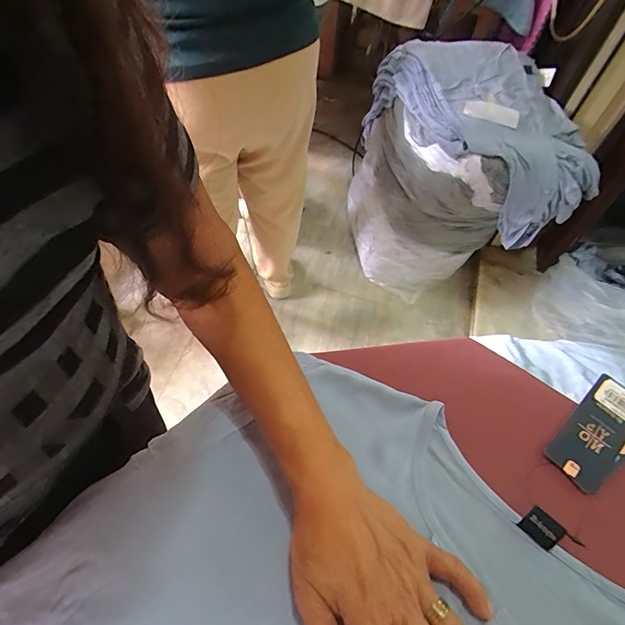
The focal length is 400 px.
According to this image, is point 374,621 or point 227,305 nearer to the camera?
point 374,621

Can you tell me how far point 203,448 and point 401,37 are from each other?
2.003 metres

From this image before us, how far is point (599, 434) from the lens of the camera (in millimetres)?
352

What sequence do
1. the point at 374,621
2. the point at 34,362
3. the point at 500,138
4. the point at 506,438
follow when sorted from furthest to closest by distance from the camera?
the point at 500,138
the point at 506,438
the point at 374,621
the point at 34,362

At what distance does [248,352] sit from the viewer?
0.319 metres

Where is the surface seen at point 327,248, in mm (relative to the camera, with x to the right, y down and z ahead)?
(59, -248, 1554)

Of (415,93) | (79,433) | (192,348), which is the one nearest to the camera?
(79,433)

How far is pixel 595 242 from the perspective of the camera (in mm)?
1447

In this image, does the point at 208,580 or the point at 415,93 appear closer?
the point at 208,580

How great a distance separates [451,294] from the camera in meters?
1.462

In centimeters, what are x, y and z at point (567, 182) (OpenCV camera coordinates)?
(65.2, -33.2, 103.2)

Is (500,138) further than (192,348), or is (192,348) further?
(192,348)

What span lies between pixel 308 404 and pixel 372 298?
115.4 centimetres

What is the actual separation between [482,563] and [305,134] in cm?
81.9

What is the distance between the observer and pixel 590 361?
621 millimetres

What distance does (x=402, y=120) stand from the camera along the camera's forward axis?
1.191 m

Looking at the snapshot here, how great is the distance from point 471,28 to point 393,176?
511mm

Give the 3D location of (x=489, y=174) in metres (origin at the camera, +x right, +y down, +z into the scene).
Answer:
(0.447, -0.348, 1.018)

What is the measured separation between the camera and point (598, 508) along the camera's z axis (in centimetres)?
32.1

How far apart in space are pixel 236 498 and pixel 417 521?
14.2cm

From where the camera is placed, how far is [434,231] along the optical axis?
1.279 m

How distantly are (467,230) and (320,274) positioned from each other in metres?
0.515

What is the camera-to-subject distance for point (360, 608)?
0.250m
